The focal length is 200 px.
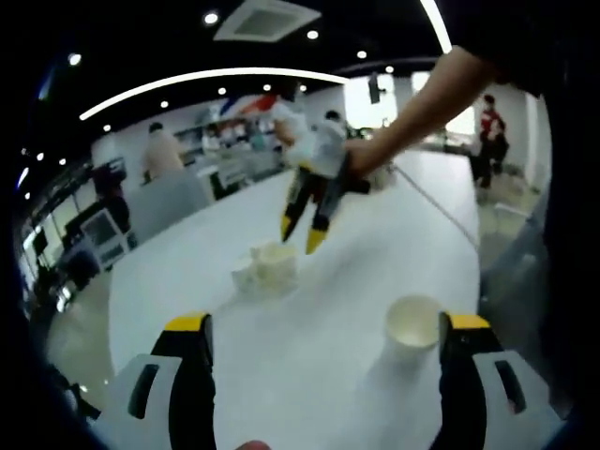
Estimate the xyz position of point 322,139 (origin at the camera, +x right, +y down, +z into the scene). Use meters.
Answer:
(0.001, -0.121, 0.245)

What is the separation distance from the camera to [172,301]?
0.375 meters

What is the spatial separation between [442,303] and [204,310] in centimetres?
47.9

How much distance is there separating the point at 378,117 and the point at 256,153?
384.7 cm

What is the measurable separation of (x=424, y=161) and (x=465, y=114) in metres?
4.130

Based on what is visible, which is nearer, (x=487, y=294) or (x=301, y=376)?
(x=301, y=376)

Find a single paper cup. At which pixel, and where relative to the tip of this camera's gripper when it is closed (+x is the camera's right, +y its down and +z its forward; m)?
(412, 325), offset (0.104, 0.055, 0.063)

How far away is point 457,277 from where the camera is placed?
343mm

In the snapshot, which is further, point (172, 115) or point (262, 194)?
point (172, 115)

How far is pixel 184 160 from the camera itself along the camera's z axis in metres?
3.740

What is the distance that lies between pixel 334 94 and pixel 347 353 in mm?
6519

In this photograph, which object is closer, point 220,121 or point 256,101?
point 220,121

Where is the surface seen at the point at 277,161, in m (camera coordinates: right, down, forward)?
(-0.701, -1.104, 3.013)

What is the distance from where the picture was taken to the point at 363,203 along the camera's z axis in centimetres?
72.0

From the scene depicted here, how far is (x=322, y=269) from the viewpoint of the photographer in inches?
17.28

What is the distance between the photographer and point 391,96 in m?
4.294

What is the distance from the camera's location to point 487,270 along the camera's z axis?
327 millimetres

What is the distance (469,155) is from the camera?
222.5 cm

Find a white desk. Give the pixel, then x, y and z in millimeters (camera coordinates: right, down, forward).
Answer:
(329, 376), at (11, 206, 229)
